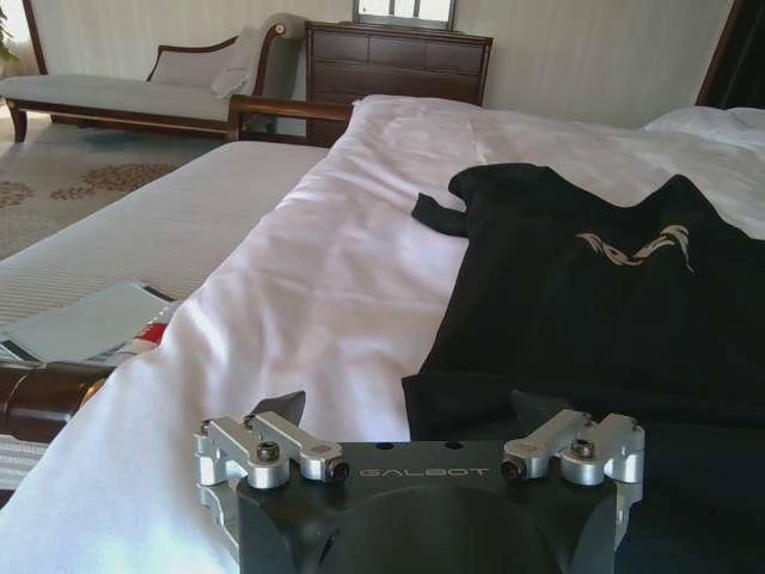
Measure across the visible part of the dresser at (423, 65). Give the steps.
Real size ≈ 112.3 cm
Opposite edges: (307, 62), (486, 67)
Apparent size = √((486 − 307)² + (67 − 62)²) = 179 px
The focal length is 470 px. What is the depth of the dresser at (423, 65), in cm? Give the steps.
Depth = focal length × real size / apparent size = 470 × 112.3 / 179 = 294.9 cm
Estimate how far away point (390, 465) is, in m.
0.135
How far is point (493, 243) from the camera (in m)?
0.427
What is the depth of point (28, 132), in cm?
334.9
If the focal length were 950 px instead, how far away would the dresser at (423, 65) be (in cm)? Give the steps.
Depth = focal length × real size / apparent size = 950 × 112.3 / 179 = 596.0 cm
